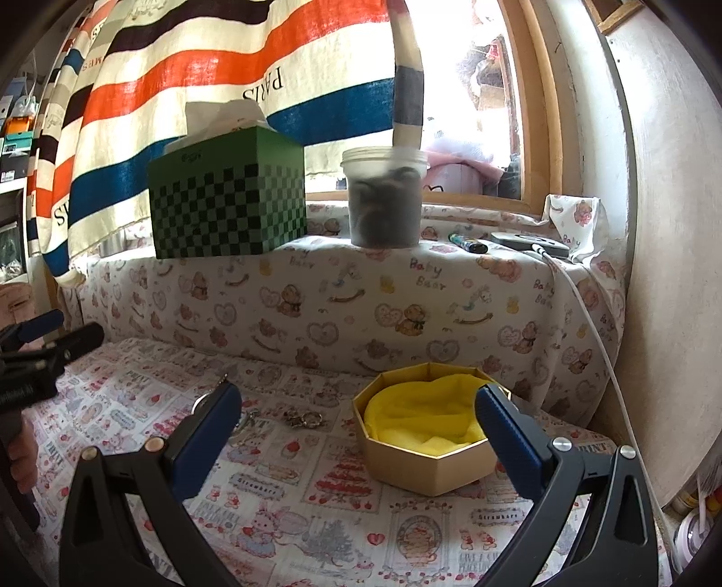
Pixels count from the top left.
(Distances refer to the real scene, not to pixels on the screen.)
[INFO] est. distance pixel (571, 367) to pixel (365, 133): 373 mm
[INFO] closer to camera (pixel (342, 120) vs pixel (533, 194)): Pixel (342, 120)
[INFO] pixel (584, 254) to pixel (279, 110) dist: 425 mm
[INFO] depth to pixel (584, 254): 234 mm
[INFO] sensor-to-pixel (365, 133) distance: 277 mm
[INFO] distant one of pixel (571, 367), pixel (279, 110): Pixel (279, 110)
